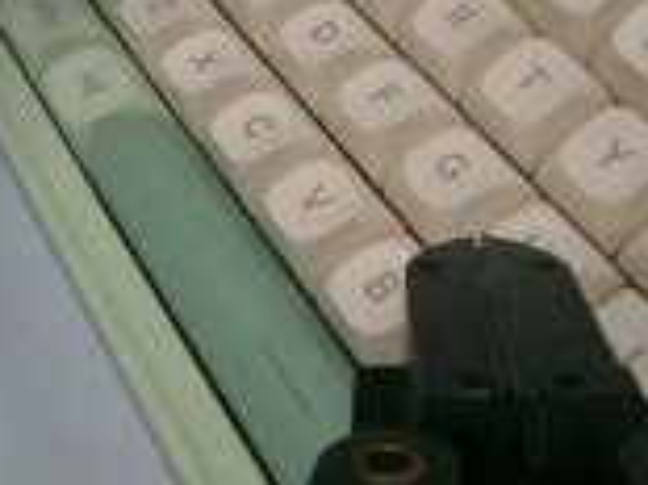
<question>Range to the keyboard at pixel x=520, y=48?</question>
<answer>142 mm</answer>
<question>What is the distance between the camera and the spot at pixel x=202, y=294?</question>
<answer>138 mm</answer>
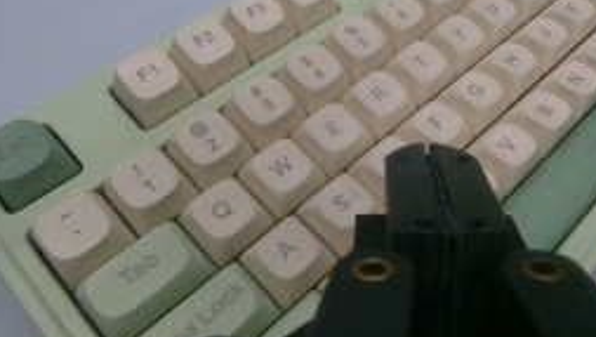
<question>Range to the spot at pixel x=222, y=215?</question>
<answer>133 mm</answer>
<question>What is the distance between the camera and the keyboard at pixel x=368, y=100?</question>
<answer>150 mm</answer>
